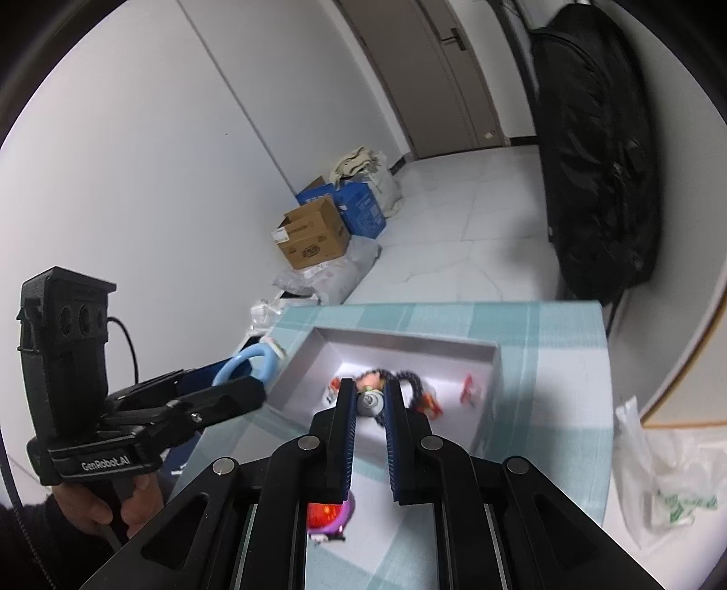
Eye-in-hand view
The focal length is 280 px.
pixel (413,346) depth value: 227 mm
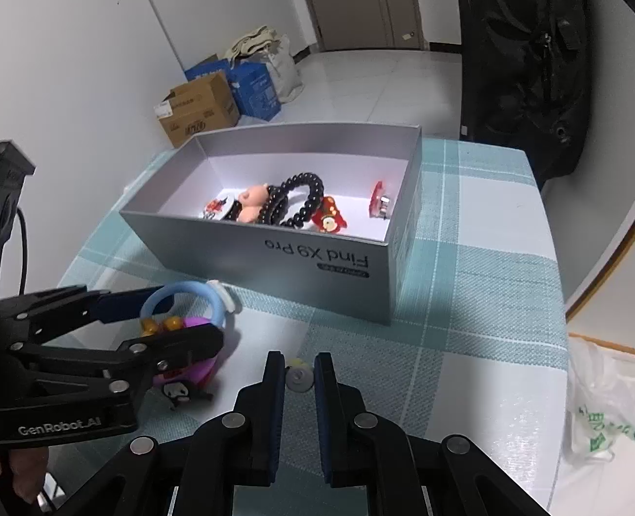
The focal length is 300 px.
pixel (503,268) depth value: 157 mm
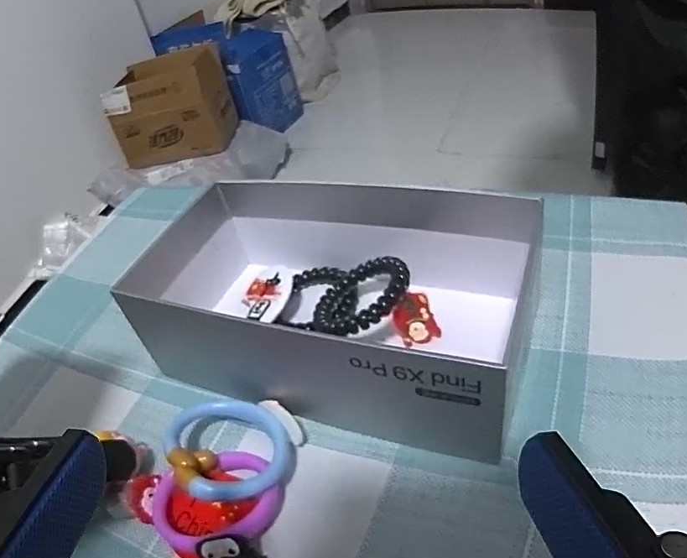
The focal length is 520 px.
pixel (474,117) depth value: 1333 mm
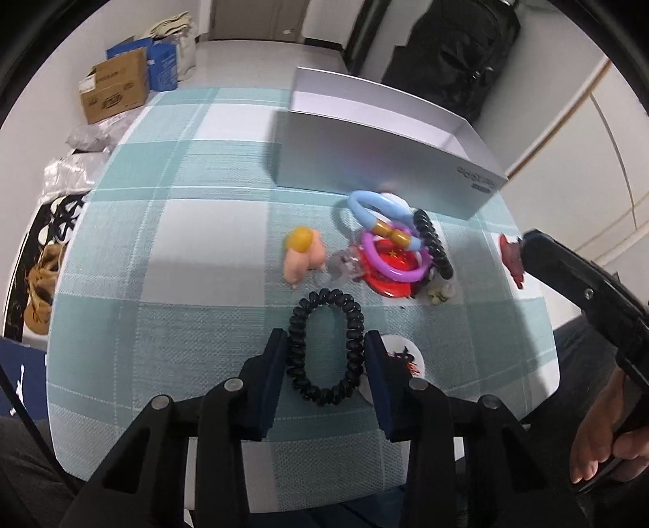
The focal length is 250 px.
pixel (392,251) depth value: 159 mm
